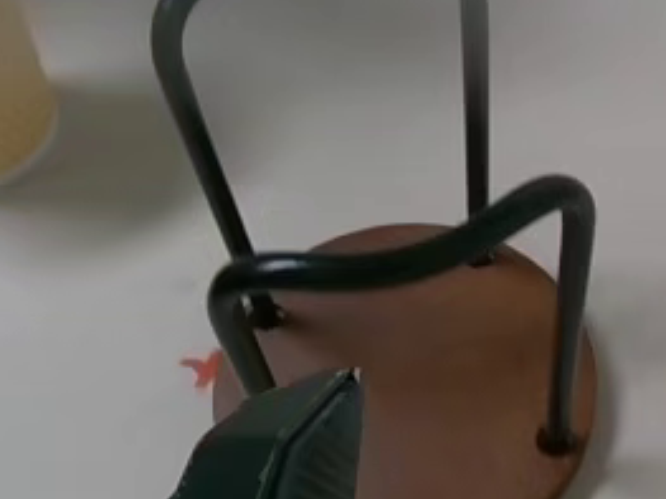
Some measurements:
pixel x=510, y=480 depth estimate: 0.259 metres
camera range to pixel x=219, y=404: 0.291 metres
depth order pixel x=155, y=284 vs pixel x=586, y=447 - farther: pixel x=155, y=284
pixel x=49, y=158 behind pixel x=538, y=434 (depth): 0.095 metres
pixel x=302, y=328 distance from lens: 0.296 metres
straight-line distance pixel x=510, y=480 to pixel x=538, y=434: 0.014 metres
pixel x=302, y=328 / pixel x=219, y=404 distance: 0.032 metres
